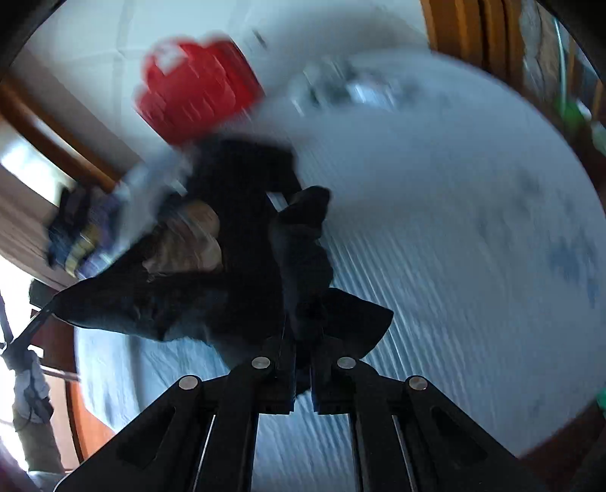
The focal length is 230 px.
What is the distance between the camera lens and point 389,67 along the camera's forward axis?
428 millimetres

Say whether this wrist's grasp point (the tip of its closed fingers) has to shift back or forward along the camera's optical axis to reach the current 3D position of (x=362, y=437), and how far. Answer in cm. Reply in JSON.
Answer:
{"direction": "back", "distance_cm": 8.3}

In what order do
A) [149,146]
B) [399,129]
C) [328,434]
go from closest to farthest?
[328,434], [399,129], [149,146]

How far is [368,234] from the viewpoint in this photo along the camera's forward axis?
0.27 m

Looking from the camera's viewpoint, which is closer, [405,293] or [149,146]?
[405,293]

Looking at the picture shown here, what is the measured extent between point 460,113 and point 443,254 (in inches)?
11.81

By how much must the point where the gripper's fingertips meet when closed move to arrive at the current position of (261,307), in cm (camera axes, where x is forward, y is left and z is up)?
(12.9, 4.5, -2.5)

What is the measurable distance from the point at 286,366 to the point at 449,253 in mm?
232

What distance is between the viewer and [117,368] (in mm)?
364

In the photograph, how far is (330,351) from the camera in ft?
0.29

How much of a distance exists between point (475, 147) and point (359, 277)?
0.28 metres

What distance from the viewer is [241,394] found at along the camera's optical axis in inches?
2.50

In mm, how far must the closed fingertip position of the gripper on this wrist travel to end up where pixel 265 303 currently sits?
140

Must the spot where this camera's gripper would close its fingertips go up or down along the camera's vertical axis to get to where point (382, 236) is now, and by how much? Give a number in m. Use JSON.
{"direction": "up", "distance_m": 0.056}

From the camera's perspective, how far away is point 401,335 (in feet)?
0.70

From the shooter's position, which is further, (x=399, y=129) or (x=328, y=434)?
(x=399, y=129)

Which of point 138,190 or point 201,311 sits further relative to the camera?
point 138,190

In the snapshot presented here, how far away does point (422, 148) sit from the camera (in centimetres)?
29.6

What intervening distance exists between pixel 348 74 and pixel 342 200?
1.071 feet

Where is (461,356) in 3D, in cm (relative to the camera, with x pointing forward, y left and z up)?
(17.8, -16.5, -10.6)

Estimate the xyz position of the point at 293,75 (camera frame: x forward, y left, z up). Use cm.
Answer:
(69.2, 2.5, 67.3)

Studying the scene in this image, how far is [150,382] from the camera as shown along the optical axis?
31.4 centimetres

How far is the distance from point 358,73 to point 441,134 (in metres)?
0.32

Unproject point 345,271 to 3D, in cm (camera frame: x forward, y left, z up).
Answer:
(26.5, -5.3, -2.1)

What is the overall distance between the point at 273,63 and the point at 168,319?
2.856ft

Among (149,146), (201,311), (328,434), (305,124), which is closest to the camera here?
(328,434)

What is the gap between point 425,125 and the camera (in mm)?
312
